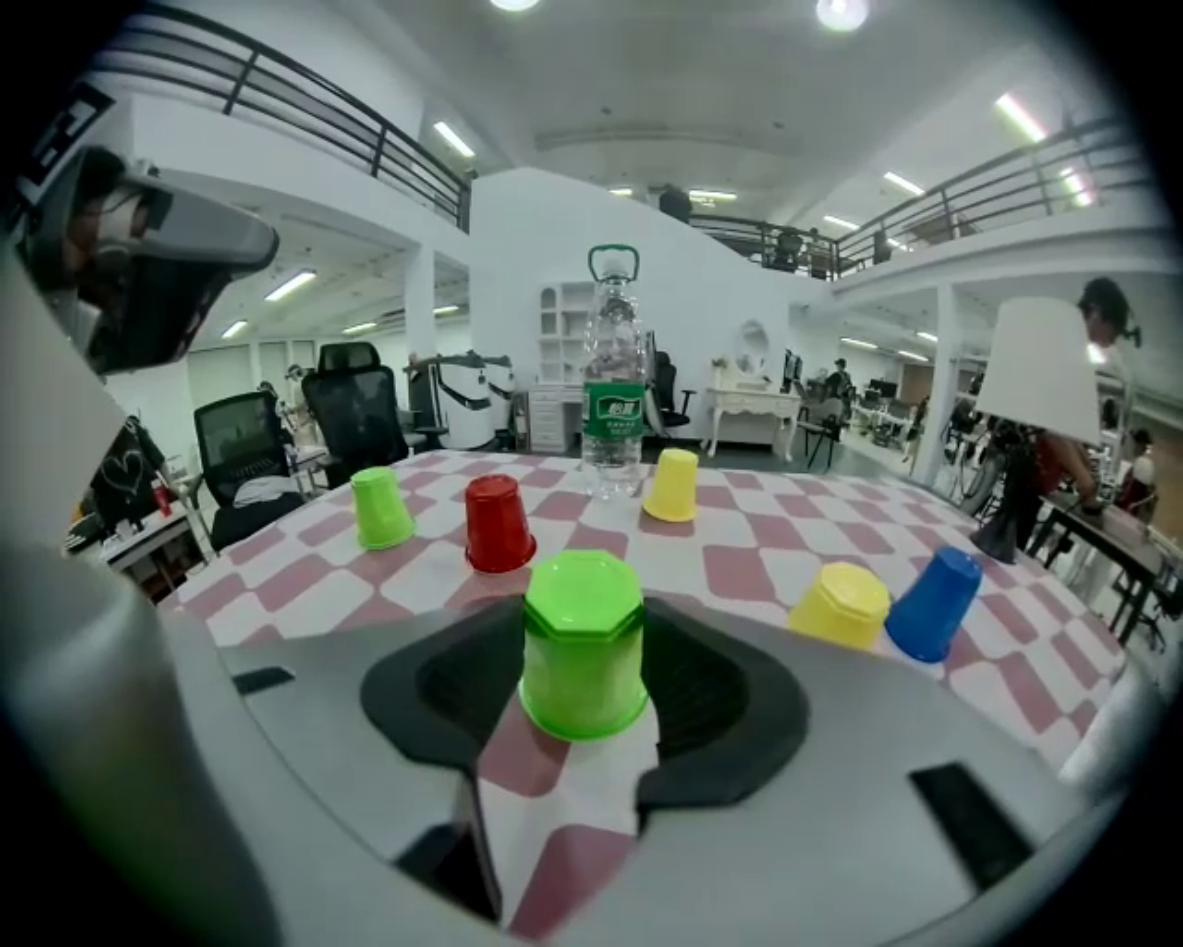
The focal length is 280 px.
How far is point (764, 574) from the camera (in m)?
0.24
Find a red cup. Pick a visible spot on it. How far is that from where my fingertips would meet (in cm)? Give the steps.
Where the fingertips would meet: pixel (567, 597), depth ≈ 10.7 cm
Red cup: pixel (496, 520), depth ≈ 23.8 cm
Ahead = object depth - fingertip depth = 23.8 - 10.7 = 13.1 cm
Right of the fingertips ≈ -7.1 cm
Down from the fingertips ≈ -0.4 cm
Distance = √(ahead² + right² + down²) = √(13.1² + (-7.1)² + (-0.4)²) = 14.9 cm
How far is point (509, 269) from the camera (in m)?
2.96
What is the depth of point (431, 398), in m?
2.27
